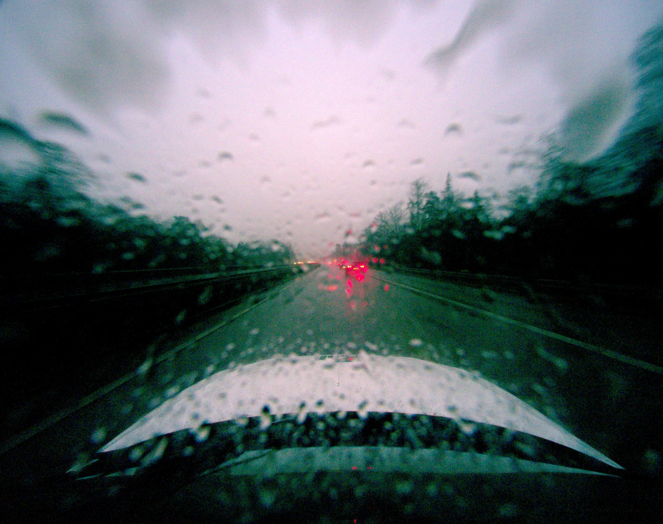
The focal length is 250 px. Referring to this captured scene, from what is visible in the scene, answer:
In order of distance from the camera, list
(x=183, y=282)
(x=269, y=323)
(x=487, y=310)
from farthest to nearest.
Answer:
(x=183, y=282), (x=487, y=310), (x=269, y=323)

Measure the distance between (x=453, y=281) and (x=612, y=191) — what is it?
11.0 metres

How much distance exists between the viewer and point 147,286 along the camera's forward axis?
7.21m

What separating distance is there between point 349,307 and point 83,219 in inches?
1438

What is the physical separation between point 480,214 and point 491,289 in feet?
157

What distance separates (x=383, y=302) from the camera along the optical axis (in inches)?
352

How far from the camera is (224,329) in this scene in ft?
18.9

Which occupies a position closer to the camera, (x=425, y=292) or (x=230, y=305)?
(x=230, y=305)

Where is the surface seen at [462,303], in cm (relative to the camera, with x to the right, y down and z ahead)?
(451, 151, 884)

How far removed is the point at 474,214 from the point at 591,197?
37.0m

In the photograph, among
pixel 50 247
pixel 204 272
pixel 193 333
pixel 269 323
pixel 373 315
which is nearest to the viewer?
pixel 193 333

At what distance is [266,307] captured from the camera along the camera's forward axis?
8.27m

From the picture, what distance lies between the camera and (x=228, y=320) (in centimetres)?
652

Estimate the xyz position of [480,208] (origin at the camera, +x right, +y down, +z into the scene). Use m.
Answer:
(31.48, -11.16, 54.14)

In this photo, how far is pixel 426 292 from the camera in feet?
39.2

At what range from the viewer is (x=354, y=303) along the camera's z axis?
8.95 meters

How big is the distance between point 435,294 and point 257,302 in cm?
759

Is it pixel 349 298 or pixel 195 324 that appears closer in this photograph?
pixel 195 324

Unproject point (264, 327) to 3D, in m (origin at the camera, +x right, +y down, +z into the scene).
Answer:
(-1.69, 1.57, 5.88)

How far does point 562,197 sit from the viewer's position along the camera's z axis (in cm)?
1885

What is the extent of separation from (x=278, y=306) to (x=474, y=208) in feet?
187

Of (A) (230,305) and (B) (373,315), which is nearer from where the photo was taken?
(B) (373,315)

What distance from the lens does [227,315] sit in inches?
286
